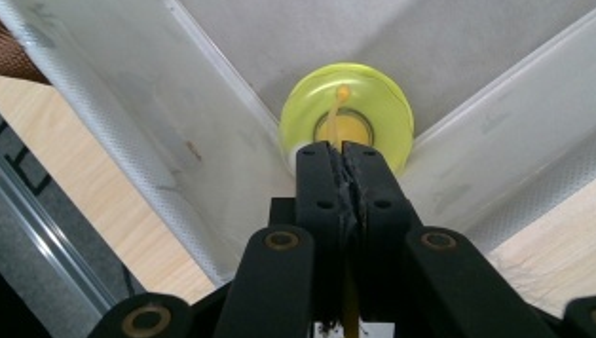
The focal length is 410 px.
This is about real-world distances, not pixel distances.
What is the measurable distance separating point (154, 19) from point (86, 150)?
158 mm

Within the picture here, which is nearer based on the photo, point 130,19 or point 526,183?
point 526,183

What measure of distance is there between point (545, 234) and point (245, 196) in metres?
0.233

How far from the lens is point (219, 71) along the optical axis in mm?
315

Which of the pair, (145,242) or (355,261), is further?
(145,242)

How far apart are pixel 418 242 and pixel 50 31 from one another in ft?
0.480

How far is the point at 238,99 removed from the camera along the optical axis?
0.306 m

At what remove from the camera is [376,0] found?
0.289m

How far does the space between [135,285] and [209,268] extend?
3.678 feet

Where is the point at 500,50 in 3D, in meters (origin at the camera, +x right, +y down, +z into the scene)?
(0.139, -0.082, 0.278)

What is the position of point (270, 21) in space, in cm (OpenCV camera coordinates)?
(-2.1, -11.1, 30.6)

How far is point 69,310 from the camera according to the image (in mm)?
1197

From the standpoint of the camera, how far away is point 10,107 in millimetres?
371

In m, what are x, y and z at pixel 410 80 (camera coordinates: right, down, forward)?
(0.081, -0.064, 0.294)

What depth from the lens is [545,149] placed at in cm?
13.8

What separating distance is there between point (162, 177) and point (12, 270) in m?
1.351

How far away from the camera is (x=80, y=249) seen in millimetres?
1149

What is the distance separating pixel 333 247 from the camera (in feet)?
0.283

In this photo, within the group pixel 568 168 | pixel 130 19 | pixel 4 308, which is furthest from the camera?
pixel 4 308

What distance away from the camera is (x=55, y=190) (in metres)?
1.128

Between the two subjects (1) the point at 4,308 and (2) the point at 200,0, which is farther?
(1) the point at 4,308

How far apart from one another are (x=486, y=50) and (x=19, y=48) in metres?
0.270

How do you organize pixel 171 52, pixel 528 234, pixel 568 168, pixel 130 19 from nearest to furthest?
pixel 568 168 → pixel 130 19 → pixel 171 52 → pixel 528 234
